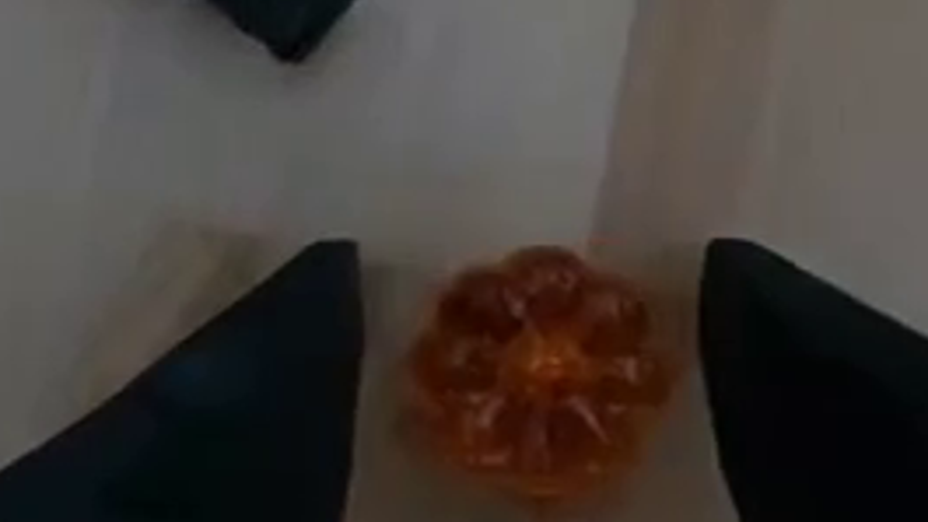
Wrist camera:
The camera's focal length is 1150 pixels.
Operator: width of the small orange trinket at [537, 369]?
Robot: Around 2.2 cm
